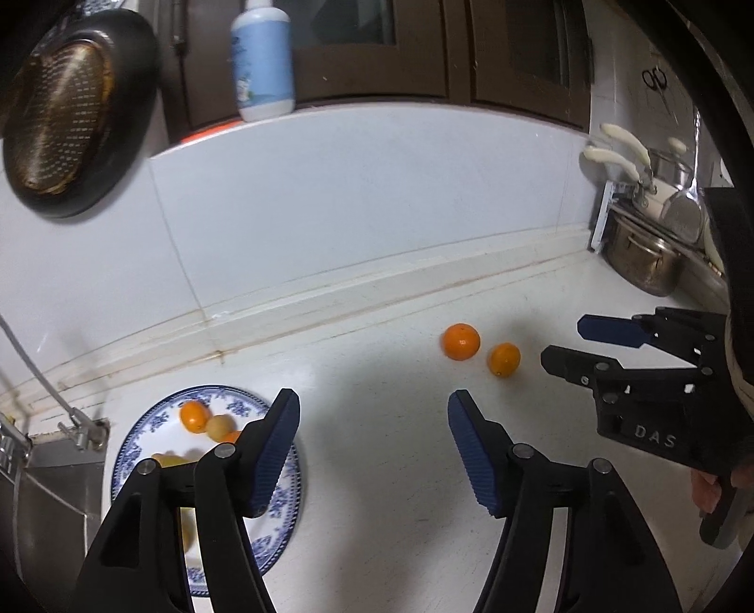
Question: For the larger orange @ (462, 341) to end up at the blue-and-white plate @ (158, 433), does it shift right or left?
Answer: Left

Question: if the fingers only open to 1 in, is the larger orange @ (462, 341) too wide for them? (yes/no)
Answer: Yes

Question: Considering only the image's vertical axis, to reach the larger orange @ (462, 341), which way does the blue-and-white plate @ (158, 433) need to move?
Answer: Up

